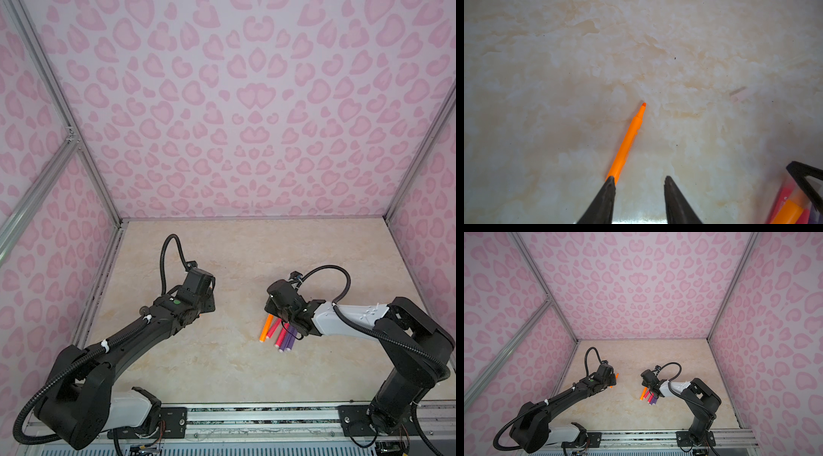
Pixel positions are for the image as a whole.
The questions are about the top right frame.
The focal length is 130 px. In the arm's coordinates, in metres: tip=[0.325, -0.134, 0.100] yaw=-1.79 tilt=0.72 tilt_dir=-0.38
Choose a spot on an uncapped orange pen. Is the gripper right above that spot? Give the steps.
Uncapped orange pen: pixel (627, 145)
Spot straight below the gripper: (628, 165)
Offset right in the image ≈ -0.003 m
Offset up in the image ≈ 0.026 m
Image right, in the arm's axes = (cos(yaw), sin(yaw)) = (cos(-1.79), sin(-1.79)) = (-0.217, -0.976)
Image up, in the arm's axes = (-sin(yaw), cos(yaw)) = (0.976, -0.217)
Move = offset right · image right + offset up · image up = -0.003 · (-0.217, -0.976) + 0.026 · (0.976, -0.217) = (0.026, -0.003) m
Target = tip + move = (0.325, -0.134) + (0.026, -0.003) = (0.351, -0.137) m
Distance to move = √(0.026² + (-0.003)²) = 0.026 m
Lined up (within 0.02 m)? 0.026 ≥ 0.02, so no
